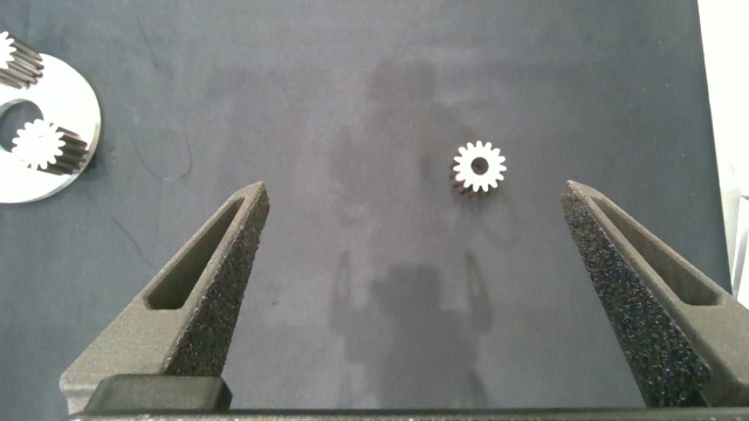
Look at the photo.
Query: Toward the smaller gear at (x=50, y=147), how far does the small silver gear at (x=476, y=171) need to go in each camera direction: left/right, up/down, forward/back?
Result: left: 0.346 m / up: 0.018 m / back: 0.010 m
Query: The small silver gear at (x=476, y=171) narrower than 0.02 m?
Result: no
